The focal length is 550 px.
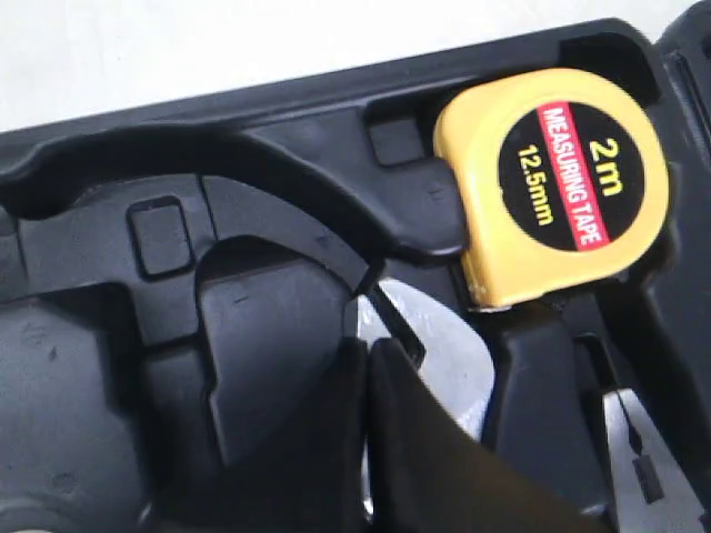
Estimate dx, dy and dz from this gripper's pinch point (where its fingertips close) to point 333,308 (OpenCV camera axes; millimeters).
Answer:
(-6, -20, 2)

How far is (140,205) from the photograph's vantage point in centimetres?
13.5

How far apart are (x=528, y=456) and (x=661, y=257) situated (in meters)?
0.057

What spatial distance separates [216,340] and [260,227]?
0.033 metres

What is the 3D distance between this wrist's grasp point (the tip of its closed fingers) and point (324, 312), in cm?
2.0

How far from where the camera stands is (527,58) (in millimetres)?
134

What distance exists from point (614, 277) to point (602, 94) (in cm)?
4.4

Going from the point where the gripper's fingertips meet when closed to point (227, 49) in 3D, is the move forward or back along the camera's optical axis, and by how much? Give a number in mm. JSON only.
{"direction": "forward", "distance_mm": 58}

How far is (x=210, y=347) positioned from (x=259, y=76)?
0.097 m

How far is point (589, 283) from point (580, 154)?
3.4cm

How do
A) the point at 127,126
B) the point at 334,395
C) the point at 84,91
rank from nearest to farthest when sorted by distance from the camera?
the point at 334,395, the point at 127,126, the point at 84,91

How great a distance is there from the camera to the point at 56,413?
10.9 cm

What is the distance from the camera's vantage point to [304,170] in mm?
124

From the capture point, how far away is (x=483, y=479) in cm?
6.6

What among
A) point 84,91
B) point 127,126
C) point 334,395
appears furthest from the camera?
point 84,91

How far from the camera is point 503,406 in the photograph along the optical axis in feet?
0.402

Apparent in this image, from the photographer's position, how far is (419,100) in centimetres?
13.3

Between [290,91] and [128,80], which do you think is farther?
[128,80]

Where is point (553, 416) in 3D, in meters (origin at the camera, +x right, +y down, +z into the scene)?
(0.045, 0.039, 0.124)

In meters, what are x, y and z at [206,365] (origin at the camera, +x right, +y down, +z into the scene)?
(-0.035, 0.028, 0.128)

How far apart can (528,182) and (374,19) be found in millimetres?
94

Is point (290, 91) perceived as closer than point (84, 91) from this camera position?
Yes

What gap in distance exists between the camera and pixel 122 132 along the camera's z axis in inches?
4.68

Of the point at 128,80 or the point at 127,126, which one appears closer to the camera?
the point at 127,126

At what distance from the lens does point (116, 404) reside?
0.368 feet

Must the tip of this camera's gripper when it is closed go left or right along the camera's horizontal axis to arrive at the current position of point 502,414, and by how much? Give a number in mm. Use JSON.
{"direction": "right", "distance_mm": 31}

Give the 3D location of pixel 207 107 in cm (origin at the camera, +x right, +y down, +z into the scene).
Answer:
(-3.2, -3.0, 12.1)
